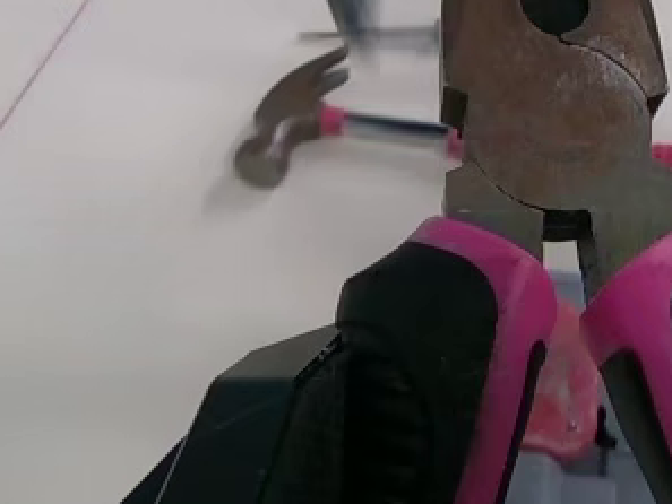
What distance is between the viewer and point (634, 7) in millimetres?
113

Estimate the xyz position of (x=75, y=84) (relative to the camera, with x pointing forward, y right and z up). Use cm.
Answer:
(41.9, -11.3, 7.4)

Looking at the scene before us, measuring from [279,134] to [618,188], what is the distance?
0.273m

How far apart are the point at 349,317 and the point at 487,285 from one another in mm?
14

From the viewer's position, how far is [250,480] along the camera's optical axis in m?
0.065

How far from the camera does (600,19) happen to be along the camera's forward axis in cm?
11.3

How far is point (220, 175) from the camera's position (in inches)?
14.54

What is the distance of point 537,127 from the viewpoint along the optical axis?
4.21 inches

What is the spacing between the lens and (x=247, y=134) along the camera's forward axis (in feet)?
1.257

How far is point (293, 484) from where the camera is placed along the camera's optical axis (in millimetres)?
70

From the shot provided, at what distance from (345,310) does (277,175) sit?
10.58 inches

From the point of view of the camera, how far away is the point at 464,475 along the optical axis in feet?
0.266

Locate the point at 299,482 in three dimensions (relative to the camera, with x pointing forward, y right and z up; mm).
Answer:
(71, -3, -18)

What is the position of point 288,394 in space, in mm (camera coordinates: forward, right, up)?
(72, -4, -11)

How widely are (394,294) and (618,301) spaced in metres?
0.023

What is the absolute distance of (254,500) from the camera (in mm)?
64

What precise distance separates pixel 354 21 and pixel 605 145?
0.038 metres
